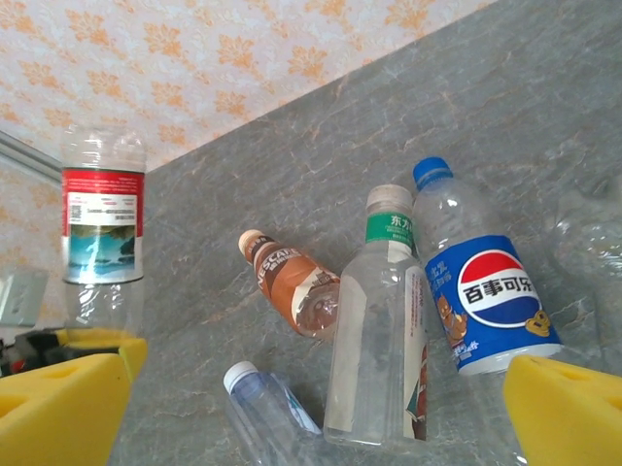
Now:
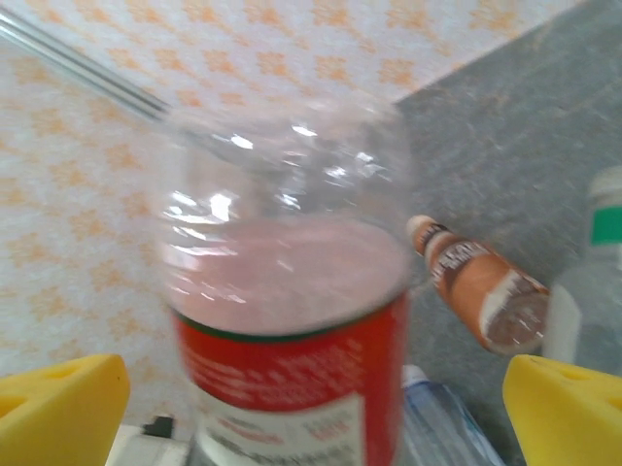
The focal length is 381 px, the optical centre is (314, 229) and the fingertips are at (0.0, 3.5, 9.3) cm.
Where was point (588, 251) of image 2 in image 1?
[364, 247]
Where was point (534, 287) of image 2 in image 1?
[330, 278]
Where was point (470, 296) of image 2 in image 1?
[284, 291]
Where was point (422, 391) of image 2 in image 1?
[251, 382]
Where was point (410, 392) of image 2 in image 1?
[241, 386]
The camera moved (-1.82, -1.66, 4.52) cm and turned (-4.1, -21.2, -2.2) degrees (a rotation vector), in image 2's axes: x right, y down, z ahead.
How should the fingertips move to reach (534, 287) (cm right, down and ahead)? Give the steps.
In image 1: (330, 278)
Lens distortion: small
With the camera's turn undone = (330, 278) rotated by (4.1, 21.2, 2.2) degrees = (478, 257)
Parallax in x = 478 − 534 = -56 px
Pixels from centre = 478 − 314 = 164 px
Depth = (focal length × move right − pixels from centre × move ahead) / parallax = (381 × (-1.82) − 164 × 4.52) / (-56) = (-693.42 − 741.28) / (-56) = -1434.7 / (-56) = 25.6 cm
Right of the camera = (x − centre x) × depth / focal length = (534 − 314) × 25.6 / 381 = 14.8 cm
Down from the camera = (y − centre y) × depth / focal length = (287 − 229) × 25.6 / 381 = 3.9 cm
From the fingertips = (right, down, depth) − fingertips = (14.8, 3.9, 25.6) − (0.0, 3.5, 9.3) = (14.8, 0.4, 16.3) cm
Would the fingertips close on that exact spot? no
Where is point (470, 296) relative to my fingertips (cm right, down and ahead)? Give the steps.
In image 1: (284, 291)
Lens distortion: small
With the camera's turn undone = (284, 291) rotated by (4.1, 21.2, 2.2) degrees = (426, 266)
Parallax in x = 426 − 470 = -44 px
Pixels from centre = 426 − 314 = 112 px
Depth = (focal length × move right − pixels from centre × move ahead) / parallax = (381 × (-1.82) − 112 × 4.52) / (-44) = (-693.42 − 506.24) / (-44) = -1199.66 / (-44) = 27.3 cm
Right of the camera = (x − centre x) × depth / focal length = (470 − 314) × 27.3 / 381 = 11.2 cm
Down from the camera = (y − centre y) × depth / focal length = (296 − 229) × 27.3 / 381 = 4.8 cm
From the fingertips = (right, down, depth) − fingertips = (11.2, 4.8, 27.3) − (0.0, 3.5, 9.3) = (11.2, 1.3, 18.0) cm
Would the fingertips close on that exact spot? no
